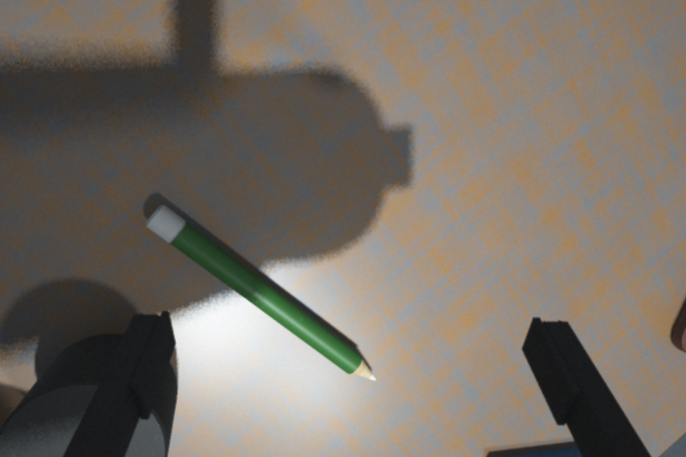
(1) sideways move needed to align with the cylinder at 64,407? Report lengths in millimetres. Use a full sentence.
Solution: I need to move sideways to line up with the cylinder at 64,407, and the move is 84 mm left.
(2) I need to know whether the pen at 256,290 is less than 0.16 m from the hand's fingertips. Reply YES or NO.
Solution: YES
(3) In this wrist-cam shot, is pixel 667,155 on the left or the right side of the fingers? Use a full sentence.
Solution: To bring the tool in line with pixel 667,155, nudge it right.
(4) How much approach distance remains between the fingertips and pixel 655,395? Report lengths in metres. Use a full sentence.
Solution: The forward offset of pixel 655,395 from the gripper's fingertips along the tool axis is 0.090 m.
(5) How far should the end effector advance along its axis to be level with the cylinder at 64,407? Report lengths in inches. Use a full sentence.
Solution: Along where the gripper points, the separation between its tips and the cylinder at 64,407 is 0.7 in.
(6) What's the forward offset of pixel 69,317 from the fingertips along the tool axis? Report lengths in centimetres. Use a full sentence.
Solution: Projected onto the approach axis, the distance from the fingertips to pixel 69,317 comes to 5.8 cm.
